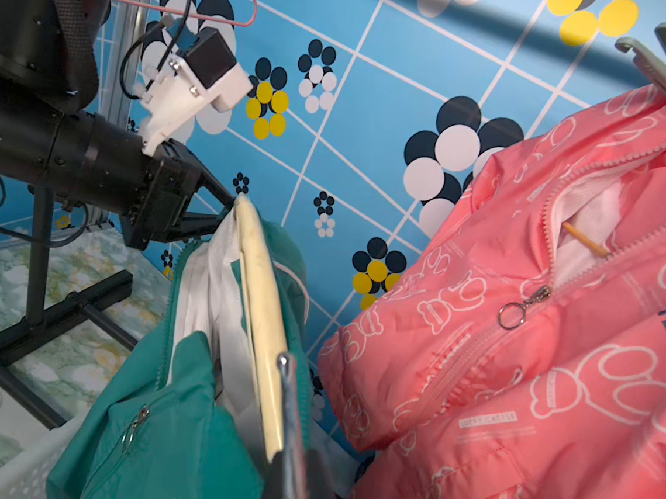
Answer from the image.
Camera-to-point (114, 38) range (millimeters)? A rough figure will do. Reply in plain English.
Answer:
Depth: 728 mm.
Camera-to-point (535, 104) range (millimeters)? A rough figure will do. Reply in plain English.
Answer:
Depth: 510 mm.
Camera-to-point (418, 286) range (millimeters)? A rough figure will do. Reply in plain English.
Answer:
Depth: 432 mm.
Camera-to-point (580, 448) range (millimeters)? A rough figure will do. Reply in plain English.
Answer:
Depth: 230 mm.
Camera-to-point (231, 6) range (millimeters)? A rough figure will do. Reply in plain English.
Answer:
Depth: 656 mm.
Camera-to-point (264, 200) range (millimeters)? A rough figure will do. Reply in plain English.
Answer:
Depth: 705 mm.
